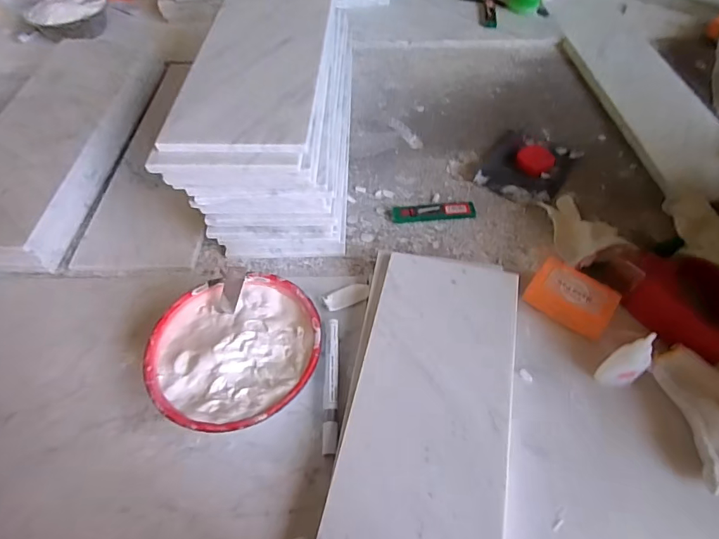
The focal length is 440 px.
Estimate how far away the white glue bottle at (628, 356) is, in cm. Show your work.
Endpoints: (598, 383), (656, 335)
True size: about 7.4 cm
Size in the image = sqrt((656 - 598)^2 + (383 - 335)^2) = 75 px
Depth = focal length * true size / size in the image = 440 * 7.4 / 75 = 43.4 cm
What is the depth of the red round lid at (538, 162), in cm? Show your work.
Endpoints: (515, 160), (556, 160)
True size: about 6.3 cm
Size in the image = 556 - 515 = 41 px
Depth = focal length * true size / size in the image = 440 * 6.3 / 41 = 67.6 cm
